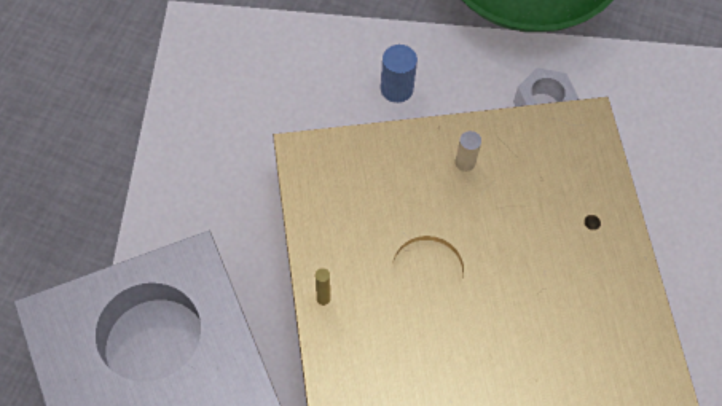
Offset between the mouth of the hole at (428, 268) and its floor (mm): 4
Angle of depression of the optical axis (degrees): 62
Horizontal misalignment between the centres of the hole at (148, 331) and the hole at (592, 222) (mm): 191
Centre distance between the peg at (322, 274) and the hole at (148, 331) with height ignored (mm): 71
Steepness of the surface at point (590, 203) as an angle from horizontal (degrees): 0
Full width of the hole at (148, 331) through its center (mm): 41
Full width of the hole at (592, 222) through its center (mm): 7
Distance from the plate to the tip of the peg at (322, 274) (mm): 25
